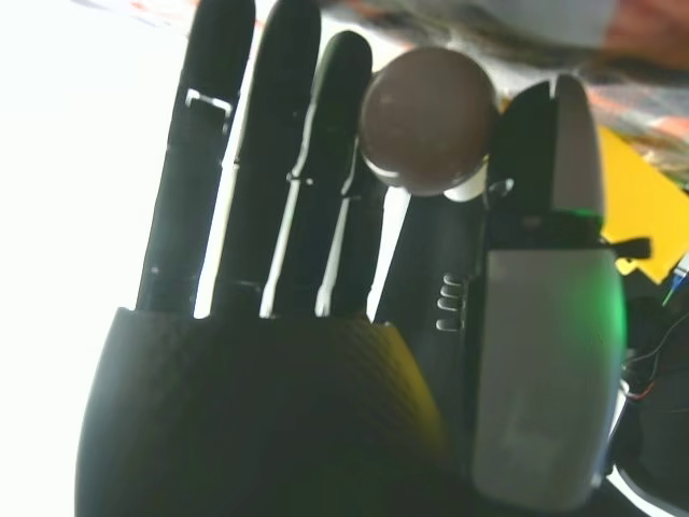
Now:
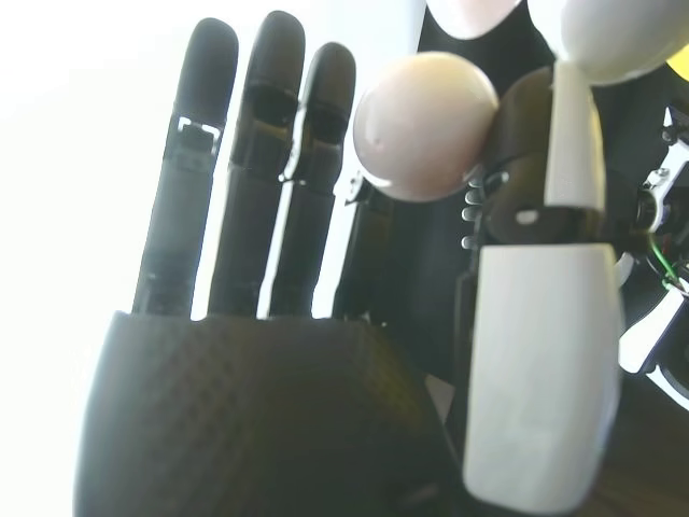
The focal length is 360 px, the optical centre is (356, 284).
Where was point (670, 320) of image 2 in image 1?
[618, 420]
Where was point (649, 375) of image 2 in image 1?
[608, 477]
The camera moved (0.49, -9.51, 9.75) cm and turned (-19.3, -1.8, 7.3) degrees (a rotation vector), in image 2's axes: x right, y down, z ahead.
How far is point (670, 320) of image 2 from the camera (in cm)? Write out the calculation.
Match in image 1: (618, 420)
Lens distortion: too large to triangulate
Depth by eye ≈ 56.2 cm
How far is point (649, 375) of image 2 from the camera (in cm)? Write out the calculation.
Match in image 1: (608, 477)
Lens distortion: too large to triangulate
Depth by eye ≈ 62.6 cm
